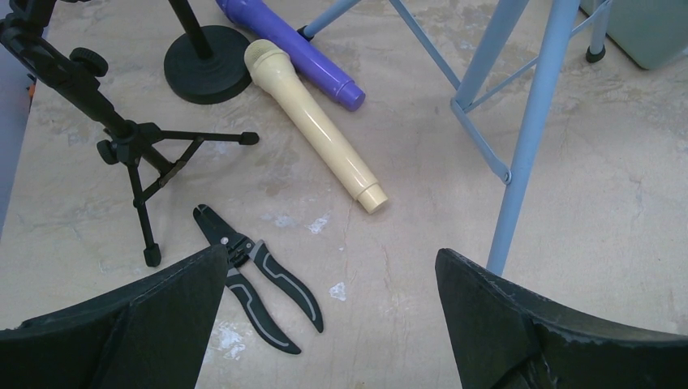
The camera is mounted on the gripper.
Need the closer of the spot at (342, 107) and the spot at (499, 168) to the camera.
I'd say the spot at (499, 168).
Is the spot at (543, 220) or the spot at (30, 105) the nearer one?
The spot at (543, 220) is closest.
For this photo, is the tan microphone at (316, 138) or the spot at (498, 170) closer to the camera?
The spot at (498, 170) is nearer the lens.
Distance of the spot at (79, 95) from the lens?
It's 236 mm away.
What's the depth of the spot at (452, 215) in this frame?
366 mm.
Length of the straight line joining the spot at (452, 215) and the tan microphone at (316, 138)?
It comes to 163 mm.
